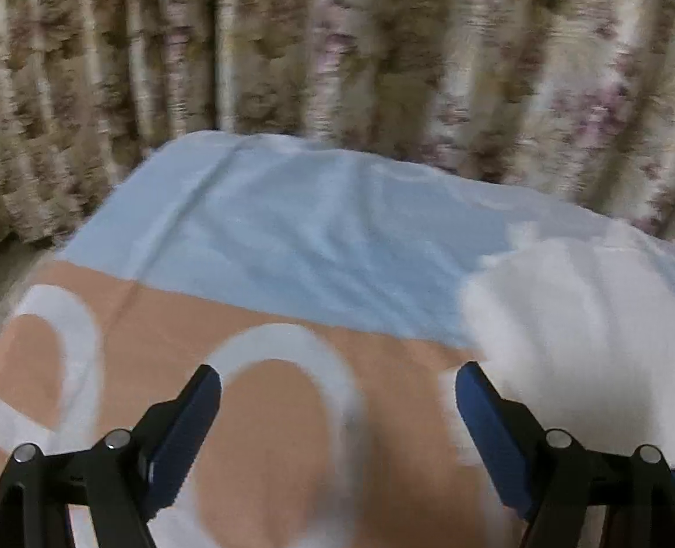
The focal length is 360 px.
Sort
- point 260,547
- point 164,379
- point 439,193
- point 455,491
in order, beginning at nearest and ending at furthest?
point 260,547
point 455,491
point 164,379
point 439,193

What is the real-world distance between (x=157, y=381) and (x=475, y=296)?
21.1cm

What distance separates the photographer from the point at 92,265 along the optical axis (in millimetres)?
217

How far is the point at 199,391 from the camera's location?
96 millimetres

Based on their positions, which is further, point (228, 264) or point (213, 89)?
point (213, 89)

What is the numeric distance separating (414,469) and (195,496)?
108 millimetres

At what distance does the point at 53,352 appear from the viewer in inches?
6.50

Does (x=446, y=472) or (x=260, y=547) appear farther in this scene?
(x=446, y=472)

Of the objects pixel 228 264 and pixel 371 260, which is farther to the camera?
pixel 371 260

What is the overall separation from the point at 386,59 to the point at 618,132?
15.84 inches

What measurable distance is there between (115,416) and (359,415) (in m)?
0.131

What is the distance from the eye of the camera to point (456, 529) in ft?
0.446

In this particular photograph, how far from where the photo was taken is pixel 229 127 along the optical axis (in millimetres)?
571

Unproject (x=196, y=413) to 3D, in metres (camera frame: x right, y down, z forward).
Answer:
(-0.040, 0.040, 0.091)

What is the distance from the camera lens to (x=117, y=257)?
22.7 cm

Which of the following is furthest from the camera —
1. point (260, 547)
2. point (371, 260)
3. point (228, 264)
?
point (371, 260)

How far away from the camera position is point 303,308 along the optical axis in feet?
0.735

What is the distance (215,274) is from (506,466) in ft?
0.680

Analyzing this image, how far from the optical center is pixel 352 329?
0.218 m

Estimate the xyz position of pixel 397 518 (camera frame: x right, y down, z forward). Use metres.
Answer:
(0.029, 0.116, 0.140)

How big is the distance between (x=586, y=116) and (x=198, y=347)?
2.023 feet

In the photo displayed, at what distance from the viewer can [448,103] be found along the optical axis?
524 mm

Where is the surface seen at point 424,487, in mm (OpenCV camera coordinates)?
(43, 106, 152)
